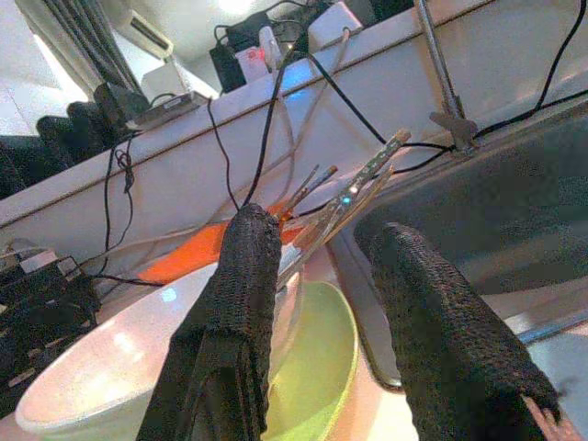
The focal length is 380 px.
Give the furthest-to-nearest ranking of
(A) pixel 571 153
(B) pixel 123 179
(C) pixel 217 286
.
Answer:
(B) pixel 123 179 > (A) pixel 571 153 > (C) pixel 217 286

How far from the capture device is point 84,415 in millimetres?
135

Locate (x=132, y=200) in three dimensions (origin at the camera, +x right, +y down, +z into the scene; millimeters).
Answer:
(-283, -39, 635)

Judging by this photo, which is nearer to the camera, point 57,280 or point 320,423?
point 320,423

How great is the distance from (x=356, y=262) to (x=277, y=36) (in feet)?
1.415

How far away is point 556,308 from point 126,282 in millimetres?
621

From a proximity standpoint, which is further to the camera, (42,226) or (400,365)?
(42,226)

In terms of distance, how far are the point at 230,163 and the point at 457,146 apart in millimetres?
362

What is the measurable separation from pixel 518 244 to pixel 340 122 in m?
0.332

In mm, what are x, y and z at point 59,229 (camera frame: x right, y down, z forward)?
(-421, 10, 651)

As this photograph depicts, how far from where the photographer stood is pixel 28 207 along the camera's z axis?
631mm

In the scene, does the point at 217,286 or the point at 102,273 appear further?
the point at 102,273

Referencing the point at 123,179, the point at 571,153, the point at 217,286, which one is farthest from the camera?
the point at 123,179

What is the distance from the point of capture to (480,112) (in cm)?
62.0

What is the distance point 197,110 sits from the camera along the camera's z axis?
0.585 meters

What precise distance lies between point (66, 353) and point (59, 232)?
51.0cm

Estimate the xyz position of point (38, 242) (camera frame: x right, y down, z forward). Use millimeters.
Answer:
(-465, 33, 660)

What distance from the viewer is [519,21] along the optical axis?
0.583 meters

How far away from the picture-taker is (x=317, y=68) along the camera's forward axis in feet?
1.863

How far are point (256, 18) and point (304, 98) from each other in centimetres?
16.4

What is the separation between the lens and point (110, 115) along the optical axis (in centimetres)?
63.8

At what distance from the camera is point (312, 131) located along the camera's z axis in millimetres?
607

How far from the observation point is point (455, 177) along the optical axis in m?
0.545
